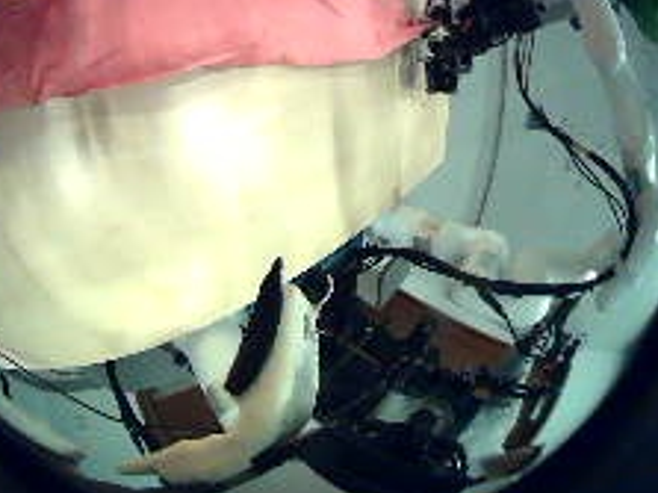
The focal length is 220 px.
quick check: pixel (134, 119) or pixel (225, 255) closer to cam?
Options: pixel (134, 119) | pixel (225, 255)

pixel (134, 119)

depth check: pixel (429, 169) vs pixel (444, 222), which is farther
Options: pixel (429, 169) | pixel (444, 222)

pixel (429, 169)

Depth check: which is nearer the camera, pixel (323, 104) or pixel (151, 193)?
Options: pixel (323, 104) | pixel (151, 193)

pixel (151, 193)

